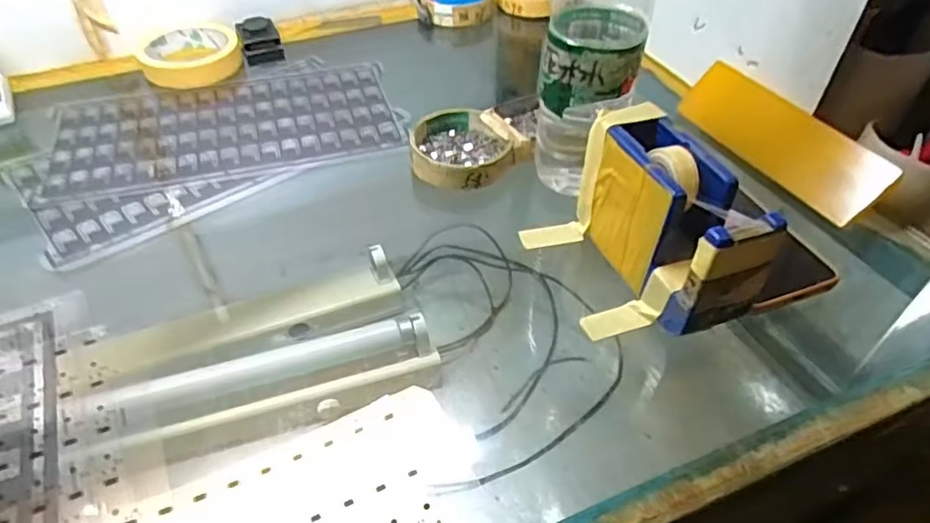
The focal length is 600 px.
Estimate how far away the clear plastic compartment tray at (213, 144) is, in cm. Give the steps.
Endpoints: (32, 161), (391, 105)
True span ≈ 32.1 cm
Span in the image = √((391 - 32)² + (161 - 105)²) = 363 px
Depth = focal length · true span / span in the image = 600 · 32.1 / 363 = 53.1 cm
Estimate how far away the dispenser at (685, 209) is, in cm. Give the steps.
Endpoints: (641, 104), (641, 328)
True span ≈ 13.8 cm
Span in the image = 328 - 104 = 224 px
Depth = focal length · true span / span in the image = 600 · 13.8 / 224 = 37.0 cm
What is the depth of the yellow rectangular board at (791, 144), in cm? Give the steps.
Endpoints: (698, 79), (876, 201)
True span ≈ 16.9 cm
Span in the image = √((876 - 698)² + (201 - 79)²) = 216 px
Depth = focal length · true span / span in the image = 600 · 16.9 / 216 = 46.9 cm
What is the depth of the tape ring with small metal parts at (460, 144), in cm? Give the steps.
Endpoints: (408, 147), (525, 147)
True span ≈ 9.4 cm
Span in the image = 525 - 408 = 117 px
Depth = focal length · true span / span in the image = 600 · 9.4 / 117 = 48.2 cm
